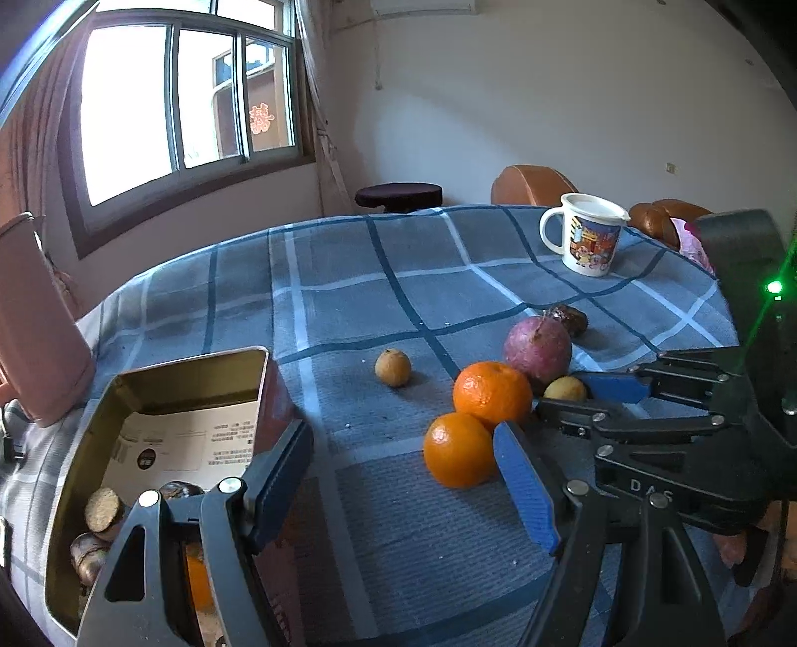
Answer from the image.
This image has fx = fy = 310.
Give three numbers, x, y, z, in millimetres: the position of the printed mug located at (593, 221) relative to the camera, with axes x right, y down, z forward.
(237, -150, 302)

